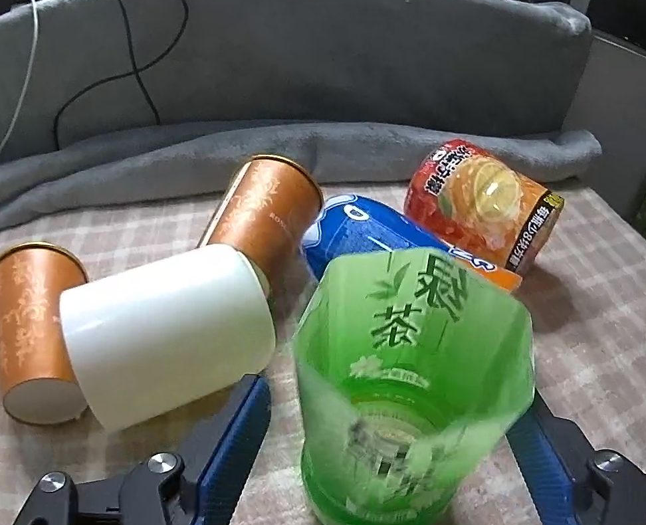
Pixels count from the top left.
Input: The white cup at (168, 331) nearer to the lens than the green cut-bottle cup at (411, 391)?
1. Yes
2. No
Output: 2.
Input: What distance is the checked blanket at (627, 351) from the camera at?
1. 23.1 centimetres
2. 50.5 centimetres
3. 10.6 centimetres
4. 110.3 centimetres
Output: 1.
Input: So how far away from us is the grey rolled blanket at (250, 140) in this picture?
1. 35.0 centimetres
2. 20.5 centimetres
Output: 1.
Input: Could you tell me how far apart the grey rolled blanket at (250, 140) and the green cut-bottle cup at (411, 391) really are?
1. 28.0 centimetres
2. 18.5 centimetres
3. 42.4 centimetres
4. 12.2 centimetres
Output: 1.
Input: How far off is the point at (110, 102) from whoever took this picture?
1. 47.3 centimetres
2. 32.8 centimetres
Output: 2.
Input: Distance of the point at (483, 503) from the lens?
1. 5.2 centimetres
2. 16.1 centimetres
3. 7.6 centimetres
4. 11.1 centimetres
Output: 2.
Input: I need to know: is the point at (460, 31) over 19 centimetres from the camera?
1. No
2. Yes
Output: 2.
Input: Estimate depth: the point at (333, 309).
1. 11.5 centimetres
2. 3.2 centimetres
3. 6.1 centimetres
Output: 1.
